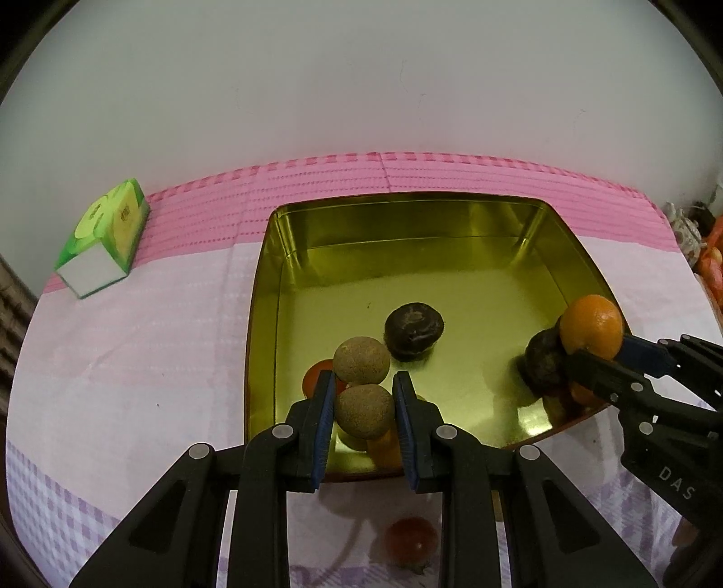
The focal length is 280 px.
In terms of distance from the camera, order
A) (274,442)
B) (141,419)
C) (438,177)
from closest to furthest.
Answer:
1. (274,442)
2. (141,419)
3. (438,177)

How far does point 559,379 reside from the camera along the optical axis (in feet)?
0.451

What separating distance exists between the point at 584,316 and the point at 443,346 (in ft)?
0.306

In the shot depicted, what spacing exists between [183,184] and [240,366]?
1.038ft

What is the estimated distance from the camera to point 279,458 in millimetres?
68

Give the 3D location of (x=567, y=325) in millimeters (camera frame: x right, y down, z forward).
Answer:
(115, 11, 124)

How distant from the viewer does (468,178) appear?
0.295m

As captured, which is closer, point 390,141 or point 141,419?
point 141,419

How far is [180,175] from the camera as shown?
30.4cm

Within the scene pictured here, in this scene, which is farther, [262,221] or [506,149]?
[506,149]

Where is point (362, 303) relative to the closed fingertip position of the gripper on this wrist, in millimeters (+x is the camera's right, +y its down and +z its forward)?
(0, -36, 66)

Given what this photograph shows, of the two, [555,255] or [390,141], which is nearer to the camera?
[555,255]

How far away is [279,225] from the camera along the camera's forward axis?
191 mm

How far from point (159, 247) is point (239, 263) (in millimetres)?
125

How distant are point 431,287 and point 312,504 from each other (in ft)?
0.549

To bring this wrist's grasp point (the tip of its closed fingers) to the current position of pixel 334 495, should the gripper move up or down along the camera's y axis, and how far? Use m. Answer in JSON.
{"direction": "down", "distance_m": 0.069}

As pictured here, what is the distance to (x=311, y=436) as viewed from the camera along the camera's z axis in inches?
3.03

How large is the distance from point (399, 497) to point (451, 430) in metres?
0.082

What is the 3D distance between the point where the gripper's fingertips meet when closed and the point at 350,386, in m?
0.015

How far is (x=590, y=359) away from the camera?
105 mm

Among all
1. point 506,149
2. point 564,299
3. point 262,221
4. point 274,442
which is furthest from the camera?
point 506,149

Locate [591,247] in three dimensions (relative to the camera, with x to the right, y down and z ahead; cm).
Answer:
(26.5, -6.7, 23.3)

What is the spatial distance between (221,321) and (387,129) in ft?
0.966

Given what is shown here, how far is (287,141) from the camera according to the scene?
300 millimetres

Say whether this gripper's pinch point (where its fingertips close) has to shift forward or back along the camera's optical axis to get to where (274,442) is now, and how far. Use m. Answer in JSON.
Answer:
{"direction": "back", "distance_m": 0.060}

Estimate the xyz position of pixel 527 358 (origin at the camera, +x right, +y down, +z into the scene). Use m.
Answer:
(0.106, 0.033, 0.152)

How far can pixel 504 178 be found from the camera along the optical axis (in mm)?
299
